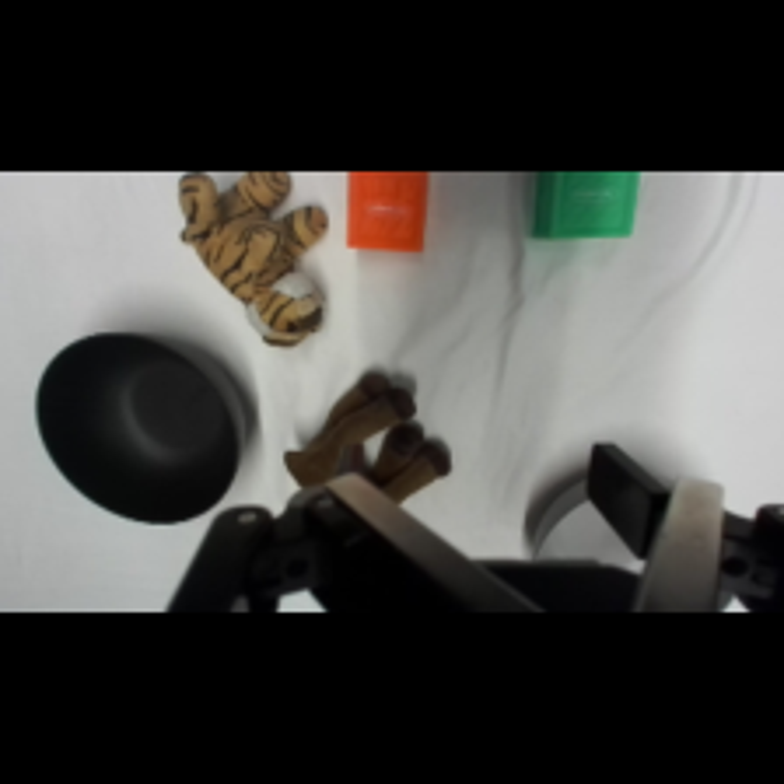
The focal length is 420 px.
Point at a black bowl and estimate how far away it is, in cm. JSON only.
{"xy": [141, 425], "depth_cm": 42.1}
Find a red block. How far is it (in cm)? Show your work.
Location: (386, 211)
Edges: (348, 211), (425, 211)
Apparent size = 425 - 348 = 77 px
Physical size ~ 5.4 cm
Depth = focal length * physical size / apparent size = 420 * 5.4 / 77 = 29.5 cm
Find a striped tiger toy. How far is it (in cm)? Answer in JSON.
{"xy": [250, 246], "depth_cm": 30.9}
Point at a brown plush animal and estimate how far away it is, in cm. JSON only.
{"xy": [348, 439], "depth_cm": 37.3}
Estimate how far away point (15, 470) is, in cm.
45.4
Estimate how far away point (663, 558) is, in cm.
7.9
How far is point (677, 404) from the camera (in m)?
0.37
